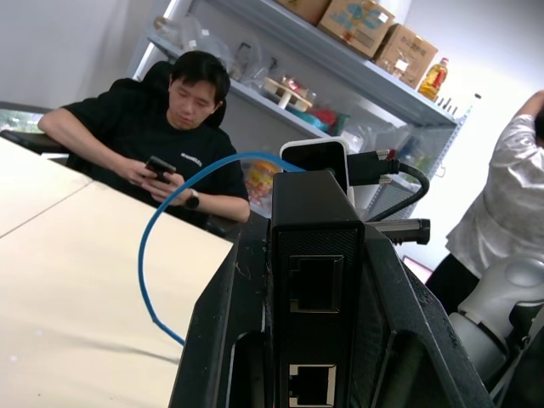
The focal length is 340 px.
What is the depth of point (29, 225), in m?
0.42
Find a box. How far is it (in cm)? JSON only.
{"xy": [406, 56], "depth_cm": 152.0}
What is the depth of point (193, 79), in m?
1.06
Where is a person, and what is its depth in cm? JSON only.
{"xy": [171, 128], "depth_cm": 111.8}
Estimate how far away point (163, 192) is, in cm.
94.9
